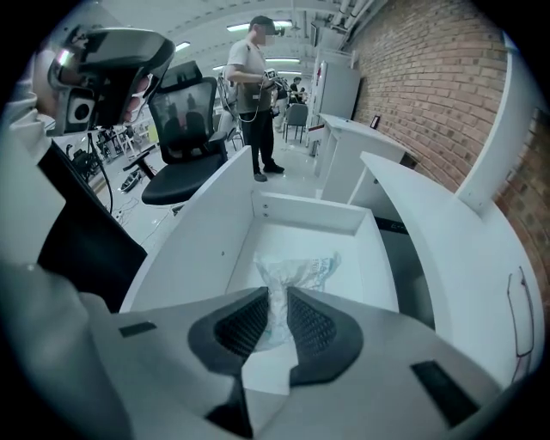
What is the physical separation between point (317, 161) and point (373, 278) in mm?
1613

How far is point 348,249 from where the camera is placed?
0.29m

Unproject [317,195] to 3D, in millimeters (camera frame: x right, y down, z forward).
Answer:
(422, -264, 1288)

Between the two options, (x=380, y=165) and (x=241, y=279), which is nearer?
(x=380, y=165)

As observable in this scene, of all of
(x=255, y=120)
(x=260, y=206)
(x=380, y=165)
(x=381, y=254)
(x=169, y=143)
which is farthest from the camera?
(x=255, y=120)

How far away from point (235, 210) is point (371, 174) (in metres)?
0.29

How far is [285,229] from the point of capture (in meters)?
0.33

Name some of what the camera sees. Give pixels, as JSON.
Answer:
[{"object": "person", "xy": [256, 95]}]

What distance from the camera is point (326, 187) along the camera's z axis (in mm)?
911

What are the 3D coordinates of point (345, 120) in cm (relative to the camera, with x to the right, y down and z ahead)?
(67.3, -97.5, 98.3)

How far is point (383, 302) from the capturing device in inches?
6.29

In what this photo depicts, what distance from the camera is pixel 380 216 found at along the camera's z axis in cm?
30.0

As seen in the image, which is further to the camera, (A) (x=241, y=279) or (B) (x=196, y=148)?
(B) (x=196, y=148)

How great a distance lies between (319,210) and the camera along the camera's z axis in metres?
0.30

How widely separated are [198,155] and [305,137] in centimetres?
255.0

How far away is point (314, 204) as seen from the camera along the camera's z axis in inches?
11.39

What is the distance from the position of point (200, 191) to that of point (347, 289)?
313 millimetres

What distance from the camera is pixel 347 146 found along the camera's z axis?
658 millimetres
